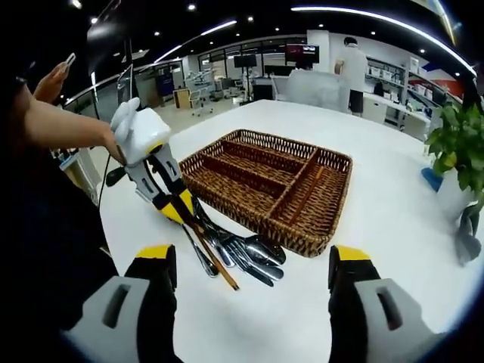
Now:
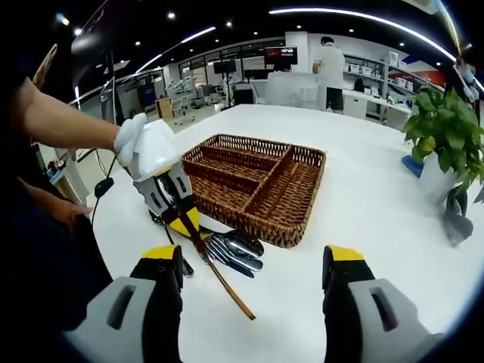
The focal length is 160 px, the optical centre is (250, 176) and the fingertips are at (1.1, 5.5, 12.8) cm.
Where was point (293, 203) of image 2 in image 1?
[318, 210]
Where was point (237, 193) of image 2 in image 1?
[260, 194]
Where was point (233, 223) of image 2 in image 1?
[255, 227]
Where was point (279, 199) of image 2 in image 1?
[304, 204]
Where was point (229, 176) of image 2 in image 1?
[253, 176]
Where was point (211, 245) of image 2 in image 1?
[229, 249]
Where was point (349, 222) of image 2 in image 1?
[370, 233]
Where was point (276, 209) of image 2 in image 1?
[300, 214]
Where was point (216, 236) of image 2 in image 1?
[236, 239]
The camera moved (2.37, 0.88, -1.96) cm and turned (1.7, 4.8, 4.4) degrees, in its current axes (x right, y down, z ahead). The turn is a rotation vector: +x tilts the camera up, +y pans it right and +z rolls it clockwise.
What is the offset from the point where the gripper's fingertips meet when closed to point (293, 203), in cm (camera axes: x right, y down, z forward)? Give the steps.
Same point in image 1: (318, 210)
Lens distortion: too large to triangulate
Estimated depth ≈ 30.9 cm
Right of the camera ≈ 8.6 cm
Down from the camera ≈ 5.5 cm
From the fingertips = (right, down, depth) − fingertips = (8.6, 5.5, 30.9) − (1.1, 5.5, 12.8) = (7.5, 0.0, 18.1) cm
Between the fingers? no
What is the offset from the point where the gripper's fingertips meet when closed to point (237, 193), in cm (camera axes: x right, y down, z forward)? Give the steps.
Same point in image 1: (260, 194)
Lens distortion: small
Corrected for the turn = (260, 194) rotated by (-1.7, -4.8, -4.4) degrees = (248, 198)
Parallax in x = 248 − 237 = 11 px
Pixels from centre = 248 − 250 = -2 px
Depth = (focal length × move right − pixels from centre × move ahead) ÷ parallax = (160 × 2.37 − (-2) × (-1.96)) ÷ 11 = (379.2 − 3.92) ÷ 11 = 375.28 ÷ 11 = 34.1 cm
Right of the camera = (x − centre x) × depth ÷ focal length = (237 − 250) × 34.1 ÷ 160 = -2.8 cm
Down from the camera = (y − centre y) × depth ÷ focal length = (193 − 176) × 34.1 ÷ 160 = 3.6 cm
From the fingertips = (right, down, depth) − fingertips = (-2.8, 3.6, 34.1) − (1.1, 5.5, 12.8) = (-3.9, -1.9, 21.3) cm
Between the fingers? no
